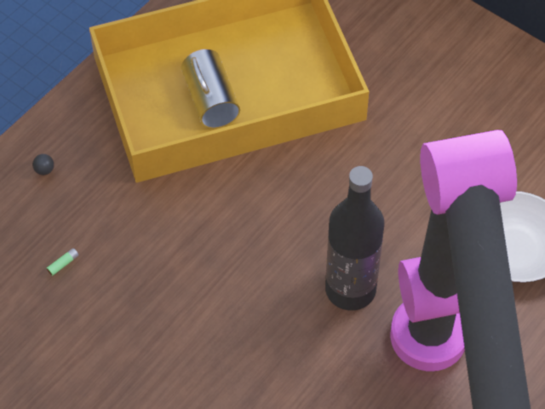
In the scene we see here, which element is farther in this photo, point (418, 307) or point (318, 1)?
point (318, 1)

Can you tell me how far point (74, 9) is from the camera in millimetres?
3368

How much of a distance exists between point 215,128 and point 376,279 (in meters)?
0.389

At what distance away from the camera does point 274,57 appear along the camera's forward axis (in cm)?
231.5

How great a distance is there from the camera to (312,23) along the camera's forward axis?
2.353 metres

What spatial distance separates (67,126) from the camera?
2246 mm

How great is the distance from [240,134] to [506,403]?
30.44 inches

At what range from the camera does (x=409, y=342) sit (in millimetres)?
2001

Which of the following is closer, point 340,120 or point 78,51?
point 340,120

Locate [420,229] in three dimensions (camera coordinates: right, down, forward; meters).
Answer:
(0.224, 0.038, 2.142)

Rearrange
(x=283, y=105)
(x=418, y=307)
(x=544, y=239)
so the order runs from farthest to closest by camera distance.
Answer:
(x=283, y=105)
(x=544, y=239)
(x=418, y=307)

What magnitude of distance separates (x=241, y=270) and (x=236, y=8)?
47.5 centimetres

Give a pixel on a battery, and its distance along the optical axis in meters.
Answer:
(62, 262), 2.098 meters

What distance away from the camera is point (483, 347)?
1.560 m

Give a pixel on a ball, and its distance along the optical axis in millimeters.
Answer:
(43, 164), 2170 millimeters

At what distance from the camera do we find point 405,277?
1.894m

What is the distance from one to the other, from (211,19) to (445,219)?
0.774m

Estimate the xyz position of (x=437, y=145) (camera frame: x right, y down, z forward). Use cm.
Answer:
(19.0, -6.8, 162.6)

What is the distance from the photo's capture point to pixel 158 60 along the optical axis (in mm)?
2312
